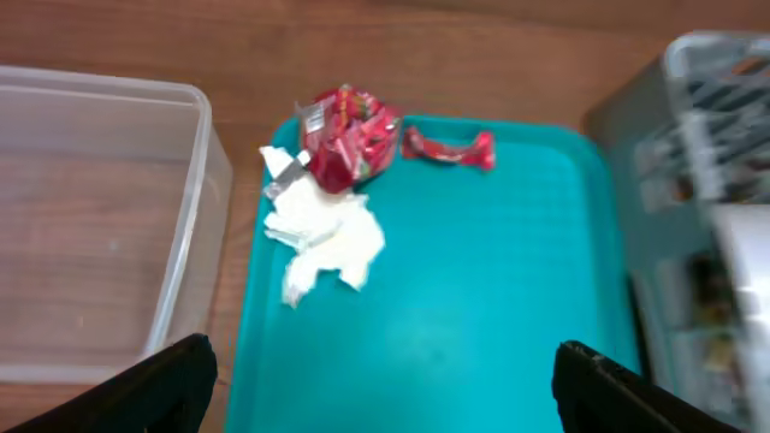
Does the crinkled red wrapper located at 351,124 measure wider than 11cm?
no

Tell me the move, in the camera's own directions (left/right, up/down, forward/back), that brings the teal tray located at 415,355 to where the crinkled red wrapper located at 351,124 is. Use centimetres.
5.0cm left, 18.2cm up, 0.2cm forward

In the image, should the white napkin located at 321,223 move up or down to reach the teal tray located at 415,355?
down

